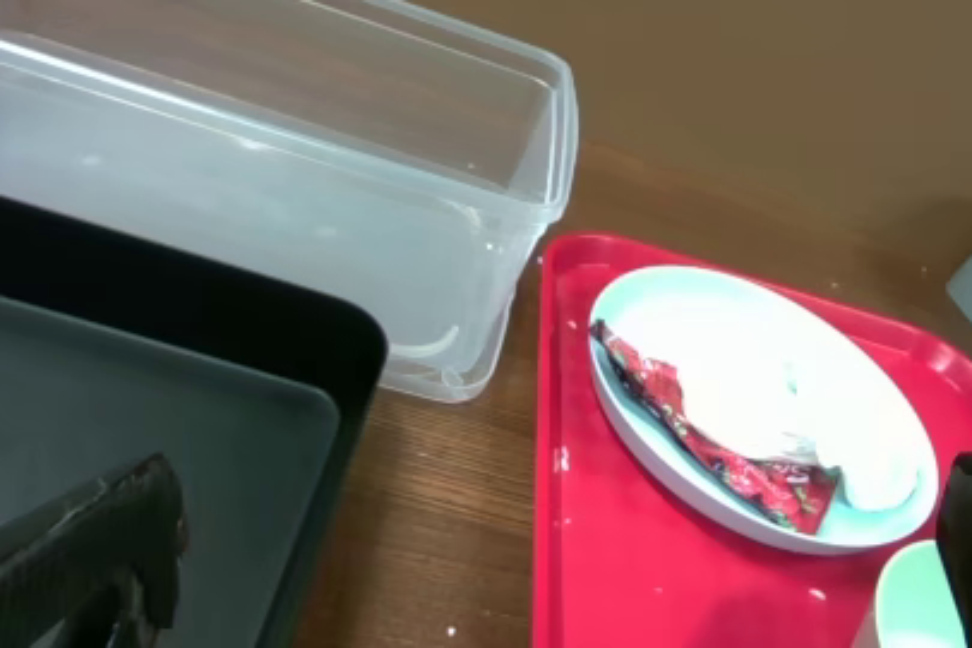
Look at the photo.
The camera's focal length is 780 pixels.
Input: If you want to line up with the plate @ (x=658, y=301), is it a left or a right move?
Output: Right.
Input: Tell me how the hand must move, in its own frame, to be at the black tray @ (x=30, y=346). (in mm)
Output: 196 mm to the left / 94 mm down / 162 mm forward.
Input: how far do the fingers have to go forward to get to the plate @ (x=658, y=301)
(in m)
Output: About 0.30 m.
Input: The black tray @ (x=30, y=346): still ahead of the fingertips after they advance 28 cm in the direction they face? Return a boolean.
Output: False
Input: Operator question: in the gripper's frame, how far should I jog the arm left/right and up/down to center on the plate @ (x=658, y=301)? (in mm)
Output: 51 mm to the right / 160 mm down.
